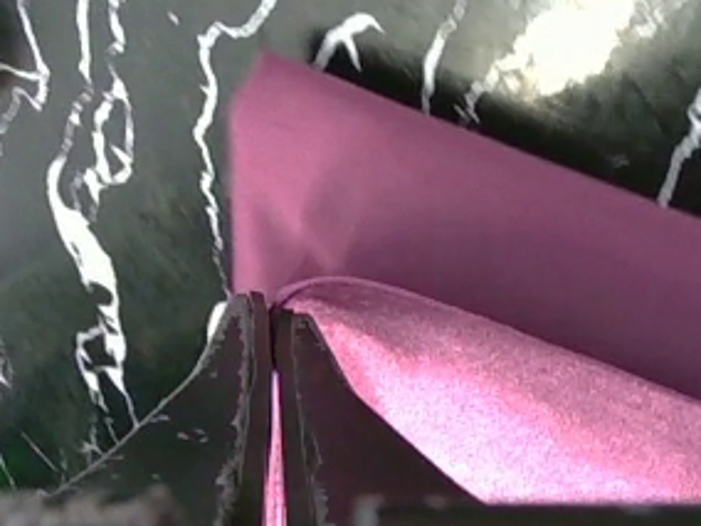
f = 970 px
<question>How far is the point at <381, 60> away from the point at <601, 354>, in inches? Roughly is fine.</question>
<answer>about 2 inches</answer>
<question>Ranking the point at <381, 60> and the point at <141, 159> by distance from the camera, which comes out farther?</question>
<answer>the point at <141, 159></answer>
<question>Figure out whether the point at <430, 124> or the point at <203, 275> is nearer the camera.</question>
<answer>the point at <430, 124></answer>
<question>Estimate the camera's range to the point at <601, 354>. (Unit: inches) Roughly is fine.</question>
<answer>about 5 inches</answer>
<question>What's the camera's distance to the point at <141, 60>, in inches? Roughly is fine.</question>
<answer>about 7 inches</answer>
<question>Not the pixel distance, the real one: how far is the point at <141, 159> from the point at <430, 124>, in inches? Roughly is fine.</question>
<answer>about 3 inches</answer>
